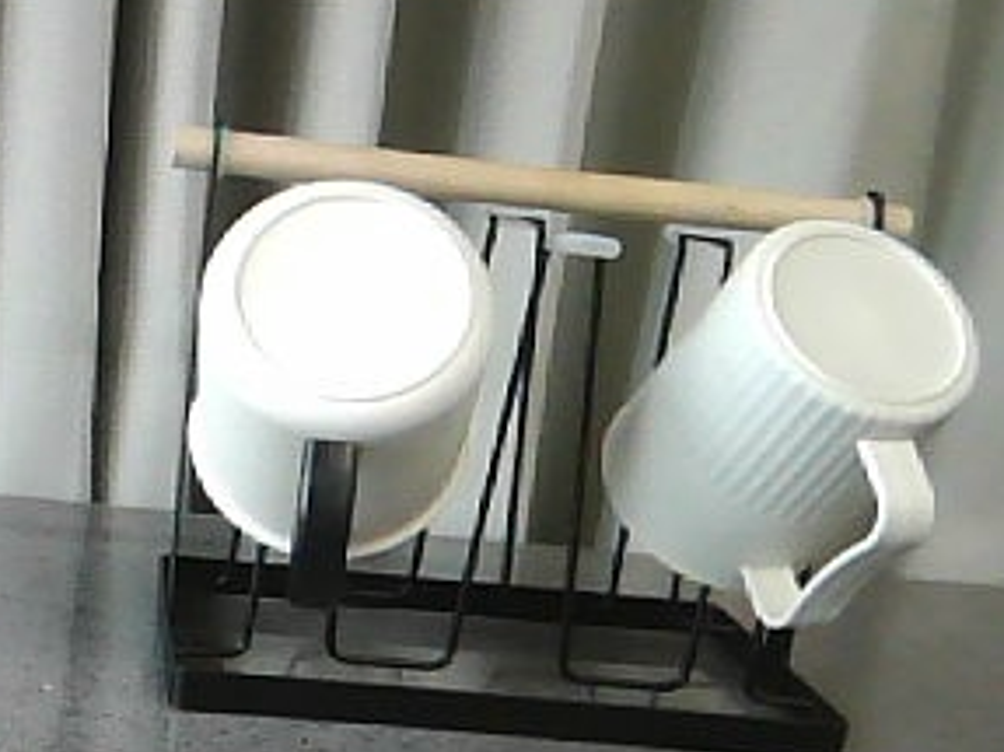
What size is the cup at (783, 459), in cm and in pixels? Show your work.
Physical size ≈ 11.8 cm
Endpoints: (687, 576), (936, 273)
Apparent size = √((936 − 687)² + (576 − 273)²) = 392 px
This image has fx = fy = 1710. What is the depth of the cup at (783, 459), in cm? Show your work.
Depth = focal length × physical size / apparent size = 1710 × 11.8 / 392 = 51.5 cm
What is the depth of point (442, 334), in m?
0.491
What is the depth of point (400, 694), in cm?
55.3
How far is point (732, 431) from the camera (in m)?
0.514
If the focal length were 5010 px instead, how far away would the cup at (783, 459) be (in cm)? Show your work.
Depth = focal length × physical size / apparent size = 5010 × 11.8 / 392 = 150.8 cm
